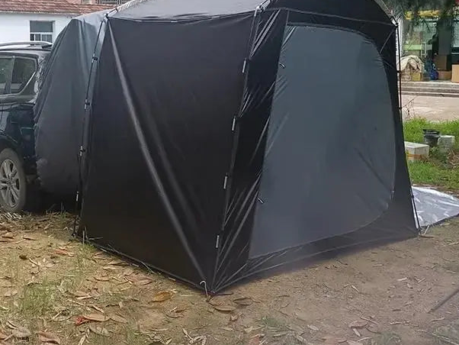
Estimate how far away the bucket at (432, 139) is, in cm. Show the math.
Opposite edges: (431, 129), (431, 148)
Actual span ≈ 28.0 cm
Span in the image = 148 − 129 = 19 px
Focal length ≈ 630 px
Depth = focal length × actual span / span in the image = 630 × 28.0 / 19 = 928.4 cm
